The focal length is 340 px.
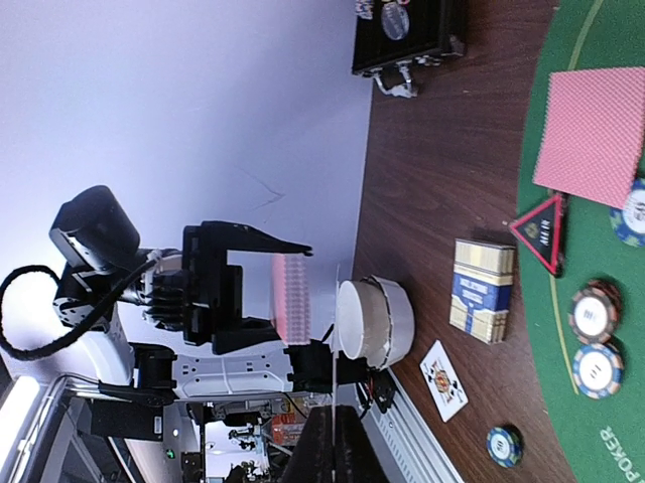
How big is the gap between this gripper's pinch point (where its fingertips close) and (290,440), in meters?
0.955

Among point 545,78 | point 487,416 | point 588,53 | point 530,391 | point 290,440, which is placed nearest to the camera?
point 588,53

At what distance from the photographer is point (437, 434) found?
37.5 cm

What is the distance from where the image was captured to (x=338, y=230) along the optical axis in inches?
28.31

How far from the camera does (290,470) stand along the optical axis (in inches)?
2.41

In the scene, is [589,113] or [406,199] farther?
[406,199]

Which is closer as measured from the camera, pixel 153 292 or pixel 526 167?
pixel 153 292

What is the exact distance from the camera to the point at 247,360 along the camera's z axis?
51.5 cm

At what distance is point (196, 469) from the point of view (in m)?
3.612

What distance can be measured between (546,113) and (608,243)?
115 millimetres

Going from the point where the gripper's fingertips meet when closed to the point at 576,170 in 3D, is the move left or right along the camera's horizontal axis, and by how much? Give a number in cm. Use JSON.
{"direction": "right", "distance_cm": 17.6}

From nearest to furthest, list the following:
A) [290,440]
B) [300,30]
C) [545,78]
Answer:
[545,78] < [300,30] < [290,440]

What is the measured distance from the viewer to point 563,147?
0.207 meters

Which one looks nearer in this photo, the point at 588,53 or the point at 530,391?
the point at 588,53

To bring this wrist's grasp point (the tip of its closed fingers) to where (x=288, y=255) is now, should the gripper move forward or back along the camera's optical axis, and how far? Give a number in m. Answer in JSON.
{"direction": "forward", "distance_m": 0.134}

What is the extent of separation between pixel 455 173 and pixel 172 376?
0.496 metres

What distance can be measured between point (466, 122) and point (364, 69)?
0.257 meters

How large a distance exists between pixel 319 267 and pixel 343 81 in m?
0.390

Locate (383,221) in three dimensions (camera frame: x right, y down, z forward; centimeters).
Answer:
(9.0, -2.8, 54.8)

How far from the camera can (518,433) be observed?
9.72 inches

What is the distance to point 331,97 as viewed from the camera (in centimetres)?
61.2

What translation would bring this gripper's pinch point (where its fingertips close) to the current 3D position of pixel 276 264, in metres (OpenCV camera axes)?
(-0.041, -0.035, 0.170)

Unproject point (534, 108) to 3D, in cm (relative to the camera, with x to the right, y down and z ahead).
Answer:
(17.4, -11.0, 23.7)

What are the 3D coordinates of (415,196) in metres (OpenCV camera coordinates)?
(0.118, -0.057, 0.445)

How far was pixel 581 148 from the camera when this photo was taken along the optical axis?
0.630ft

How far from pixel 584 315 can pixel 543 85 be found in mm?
183

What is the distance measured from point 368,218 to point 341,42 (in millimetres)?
341
